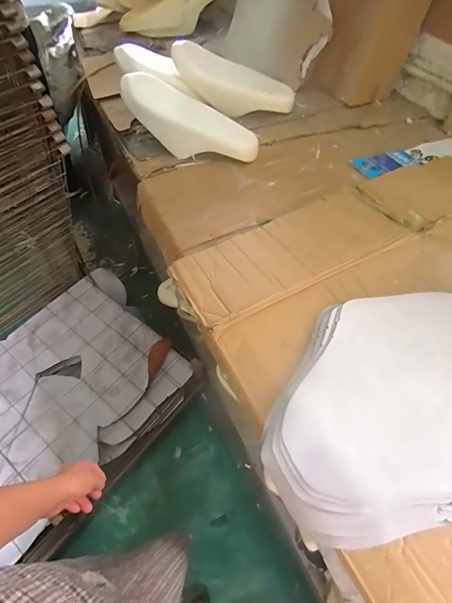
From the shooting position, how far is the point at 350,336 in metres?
0.65

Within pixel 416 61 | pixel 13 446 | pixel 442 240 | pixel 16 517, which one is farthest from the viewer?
pixel 416 61

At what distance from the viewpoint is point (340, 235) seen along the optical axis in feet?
2.72

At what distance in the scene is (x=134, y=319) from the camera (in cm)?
128.3

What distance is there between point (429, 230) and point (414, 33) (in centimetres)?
90.1

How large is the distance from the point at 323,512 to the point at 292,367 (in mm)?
241

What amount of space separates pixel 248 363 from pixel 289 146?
2.847 ft

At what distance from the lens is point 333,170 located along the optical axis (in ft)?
3.60

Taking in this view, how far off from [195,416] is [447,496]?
94.1 cm

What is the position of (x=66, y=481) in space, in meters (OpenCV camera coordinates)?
(-0.237, 0.268, 0.501)

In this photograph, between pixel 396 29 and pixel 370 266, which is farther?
pixel 396 29

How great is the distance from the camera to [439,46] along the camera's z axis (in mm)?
1257

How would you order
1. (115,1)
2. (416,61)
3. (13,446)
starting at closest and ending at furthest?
(13,446)
(416,61)
(115,1)

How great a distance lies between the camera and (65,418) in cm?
108.3

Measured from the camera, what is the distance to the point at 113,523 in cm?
109.5

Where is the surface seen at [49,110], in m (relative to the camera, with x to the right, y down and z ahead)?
(-0.399, -0.434, 0.763)

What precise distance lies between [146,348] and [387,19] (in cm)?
142.2

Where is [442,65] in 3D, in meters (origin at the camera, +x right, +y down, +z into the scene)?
(0.813, -0.886, 1.261)

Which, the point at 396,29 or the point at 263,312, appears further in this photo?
the point at 396,29

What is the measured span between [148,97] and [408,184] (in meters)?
0.82

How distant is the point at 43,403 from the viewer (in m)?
1.10

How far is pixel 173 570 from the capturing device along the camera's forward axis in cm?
53.3

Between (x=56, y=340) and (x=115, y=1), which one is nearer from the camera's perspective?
(x=56, y=340)
